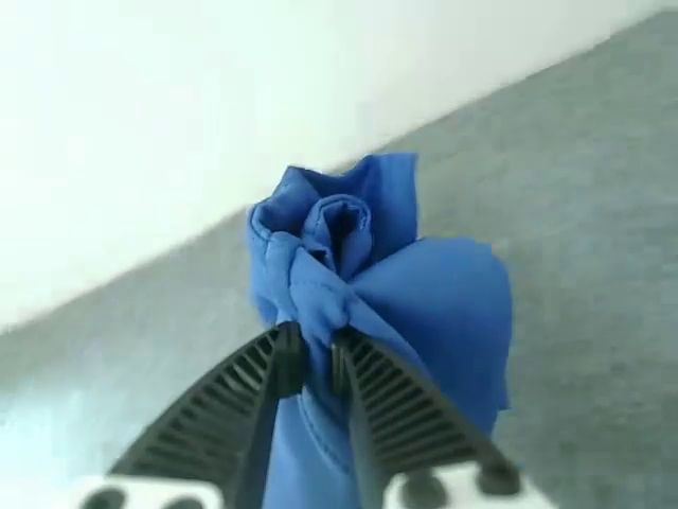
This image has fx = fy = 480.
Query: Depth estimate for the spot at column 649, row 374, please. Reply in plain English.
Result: Roughly 0.294 m.
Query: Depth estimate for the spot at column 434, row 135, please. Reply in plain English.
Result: Roughly 0.464 m.
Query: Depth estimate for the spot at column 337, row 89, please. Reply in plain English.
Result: Roughly 0.421 m.
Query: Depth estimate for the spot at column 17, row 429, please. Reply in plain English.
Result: Roughly 0.448 m.
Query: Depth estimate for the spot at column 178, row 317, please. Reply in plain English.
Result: Roughly 0.454 m.
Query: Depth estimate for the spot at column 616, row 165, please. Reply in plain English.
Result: Roughly 0.380 m.
